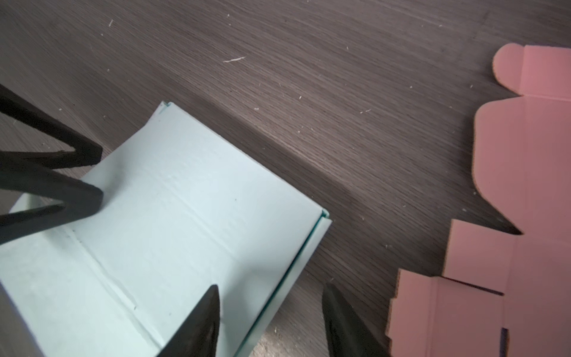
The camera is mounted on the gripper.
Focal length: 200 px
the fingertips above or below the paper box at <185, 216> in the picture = below
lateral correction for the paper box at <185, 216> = left
